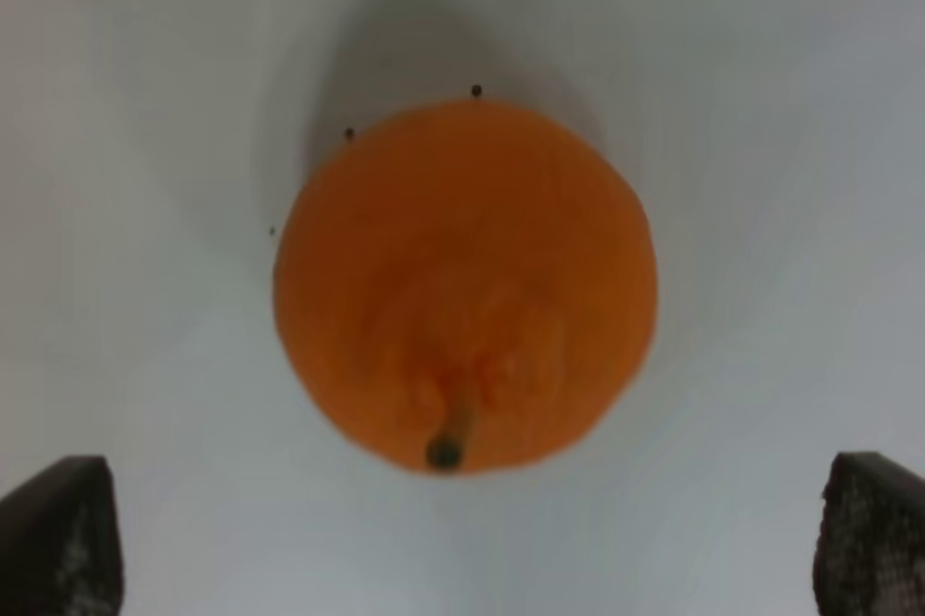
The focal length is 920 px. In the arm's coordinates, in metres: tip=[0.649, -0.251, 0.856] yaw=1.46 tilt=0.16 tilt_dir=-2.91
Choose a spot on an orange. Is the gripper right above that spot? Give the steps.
Orange: pixel (467, 285)
Spot straight below the gripper: (471, 397)
Gap right in the picture ≈ -0.001 m
Gap up in the picture ≈ 0.019 m
Picture right, in the arm's axes = (cos(yaw), sin(yaw)) = (cos(1.46), sin(1.46)) = (0.111, 0.994)
Picture up, in the arm's axes = (-sin(yaw), cos(yaw)) = (-0.994, 0.111)
Move = gap right · picture right + gap up · picture up = -0.001 · (0.111, 0.994) + 0.019 · (-0.994, 0.111) = (-0.019, 0.001) m
Goal = tip + move = (0.649, -0.251) + (-0.019, 0.001) = (0.630, -0.250) m
Distance to move = √((-0.019)² + 0.001²) = 0.019 m
Lined up (within 0.02 m)? 0.019 < 0.02, so yes
